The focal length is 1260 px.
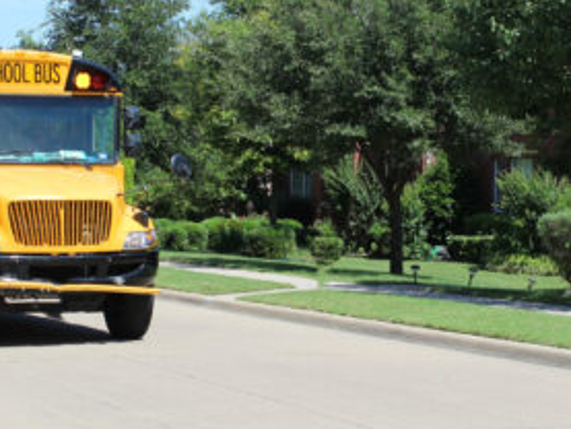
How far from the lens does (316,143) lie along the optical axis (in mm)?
24802

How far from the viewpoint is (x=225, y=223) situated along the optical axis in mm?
36067

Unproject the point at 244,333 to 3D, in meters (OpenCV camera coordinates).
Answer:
(-0.51, 1.46, 15.53)

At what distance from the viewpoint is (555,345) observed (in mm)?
13253

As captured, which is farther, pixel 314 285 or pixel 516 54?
pixel 314 285

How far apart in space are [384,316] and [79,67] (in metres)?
4.99

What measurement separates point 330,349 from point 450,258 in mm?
22612

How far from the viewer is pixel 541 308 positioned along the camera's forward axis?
18.1 m

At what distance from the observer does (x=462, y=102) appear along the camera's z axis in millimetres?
23755

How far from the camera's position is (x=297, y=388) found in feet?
35.6

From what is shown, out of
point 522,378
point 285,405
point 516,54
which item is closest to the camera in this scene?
point 285,405

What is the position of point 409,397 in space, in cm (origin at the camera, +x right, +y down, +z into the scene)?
(102, 151, 1054)

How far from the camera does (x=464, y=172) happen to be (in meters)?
37.0

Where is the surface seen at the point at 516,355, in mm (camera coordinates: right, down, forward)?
(2411, 1478, 13409)

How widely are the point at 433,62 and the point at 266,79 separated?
3.53m

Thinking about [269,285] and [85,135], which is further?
[269,285]

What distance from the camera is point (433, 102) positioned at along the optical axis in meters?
24.0

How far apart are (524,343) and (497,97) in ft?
21.8

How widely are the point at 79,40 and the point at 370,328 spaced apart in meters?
21.8

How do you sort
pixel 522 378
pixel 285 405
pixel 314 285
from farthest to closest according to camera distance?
pixel 314 285 > pixel 522 378 > pixel 285 405

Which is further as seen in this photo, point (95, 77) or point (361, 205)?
point (361, 205)

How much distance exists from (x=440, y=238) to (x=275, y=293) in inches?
716

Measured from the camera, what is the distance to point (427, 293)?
20485 mm
